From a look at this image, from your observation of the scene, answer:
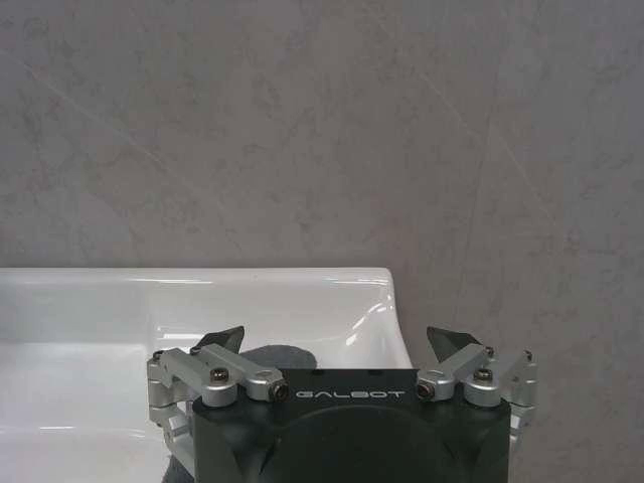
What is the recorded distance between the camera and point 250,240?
363 millimetres

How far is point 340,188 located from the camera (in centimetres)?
34.4

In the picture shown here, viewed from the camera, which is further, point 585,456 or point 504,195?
point 585,456

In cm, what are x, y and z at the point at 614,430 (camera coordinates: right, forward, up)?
(36.6, 48.1, -22.9)

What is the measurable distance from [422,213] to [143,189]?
247 millimetres

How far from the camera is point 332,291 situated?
0.356m

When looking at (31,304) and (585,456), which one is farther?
(585,456)

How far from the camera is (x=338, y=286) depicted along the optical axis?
355 mm

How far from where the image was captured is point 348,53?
297 mm

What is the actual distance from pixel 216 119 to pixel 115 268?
0.172m

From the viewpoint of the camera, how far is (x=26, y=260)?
36.1cm

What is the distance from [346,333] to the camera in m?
0.361

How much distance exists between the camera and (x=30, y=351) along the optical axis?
1.157ft

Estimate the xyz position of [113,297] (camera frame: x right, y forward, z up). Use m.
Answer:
(-0.181, 0.347, -0.047)

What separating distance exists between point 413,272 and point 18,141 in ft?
1.184

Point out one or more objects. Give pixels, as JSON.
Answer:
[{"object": "dark cloth", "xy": [280, 355]}]

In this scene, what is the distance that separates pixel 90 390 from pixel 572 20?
477 mm
